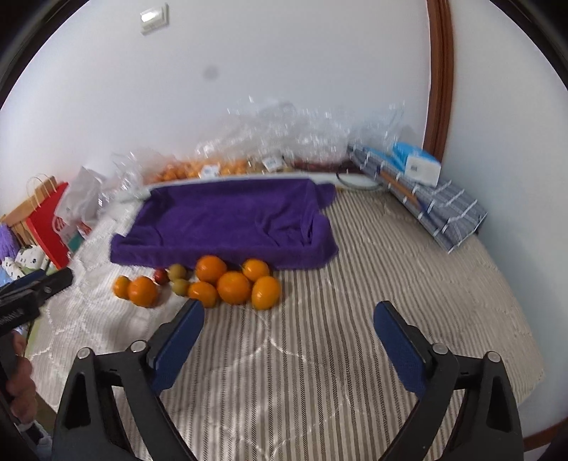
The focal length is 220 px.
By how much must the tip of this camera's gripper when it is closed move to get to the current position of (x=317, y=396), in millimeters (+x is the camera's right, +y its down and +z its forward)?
(27, 113, 40)

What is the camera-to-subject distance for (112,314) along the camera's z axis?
0.23 metres

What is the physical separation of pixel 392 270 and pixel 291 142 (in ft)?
1.22

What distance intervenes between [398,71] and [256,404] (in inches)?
29.63

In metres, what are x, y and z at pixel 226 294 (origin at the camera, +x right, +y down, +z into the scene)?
(-0.071, 0.062, 0.241)

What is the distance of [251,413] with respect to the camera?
15.7 cm

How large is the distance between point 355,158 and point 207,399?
1.613 ft

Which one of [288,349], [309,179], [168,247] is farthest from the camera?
[309,179]

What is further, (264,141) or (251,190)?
(264,141)

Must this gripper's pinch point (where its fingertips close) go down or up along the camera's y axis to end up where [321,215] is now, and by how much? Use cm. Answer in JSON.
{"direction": "up", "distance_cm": 7.4}

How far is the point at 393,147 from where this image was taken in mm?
500

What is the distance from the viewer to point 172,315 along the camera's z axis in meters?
0.24

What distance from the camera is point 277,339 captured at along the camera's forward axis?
0.716ft

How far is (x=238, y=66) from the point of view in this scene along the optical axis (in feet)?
1.35

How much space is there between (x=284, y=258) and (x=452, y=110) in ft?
2.08

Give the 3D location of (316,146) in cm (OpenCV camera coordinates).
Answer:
(6.7, -22.1, 47.6)

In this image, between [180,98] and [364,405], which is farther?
[180,98]

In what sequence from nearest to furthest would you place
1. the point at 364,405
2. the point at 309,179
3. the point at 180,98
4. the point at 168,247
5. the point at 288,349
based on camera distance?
the point at 364,405
the point at 288,349
the point at 168,247
the point at 309,179
the point at 180,98

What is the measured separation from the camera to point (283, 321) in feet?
0.78

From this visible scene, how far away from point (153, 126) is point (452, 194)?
806mm

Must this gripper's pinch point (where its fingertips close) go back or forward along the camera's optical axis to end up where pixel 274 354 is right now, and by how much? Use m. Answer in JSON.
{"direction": "forward", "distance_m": 0.075}

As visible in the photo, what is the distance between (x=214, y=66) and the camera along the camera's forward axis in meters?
0.40

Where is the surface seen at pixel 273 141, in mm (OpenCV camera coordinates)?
(-36, -244, 495)

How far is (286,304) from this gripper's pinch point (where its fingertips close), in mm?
131

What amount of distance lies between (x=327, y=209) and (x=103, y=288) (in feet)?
1.41

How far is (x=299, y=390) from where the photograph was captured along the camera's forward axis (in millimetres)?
175

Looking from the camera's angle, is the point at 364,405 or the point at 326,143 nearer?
the point at 364,405
